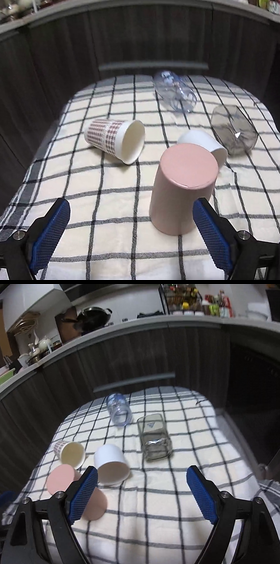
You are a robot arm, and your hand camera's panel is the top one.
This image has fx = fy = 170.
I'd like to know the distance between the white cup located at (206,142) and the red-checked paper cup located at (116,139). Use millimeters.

approx 132 mm

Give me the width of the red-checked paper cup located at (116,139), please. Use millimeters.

Roughly 61 mm.

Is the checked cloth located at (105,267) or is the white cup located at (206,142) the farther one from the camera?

The white cup, it's more distant.

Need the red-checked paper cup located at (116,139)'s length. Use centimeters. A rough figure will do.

I'd say 10 cm.

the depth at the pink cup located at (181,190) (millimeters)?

That's 141 mm.

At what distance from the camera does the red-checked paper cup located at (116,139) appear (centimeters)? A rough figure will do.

Its depth is about 26 cm.

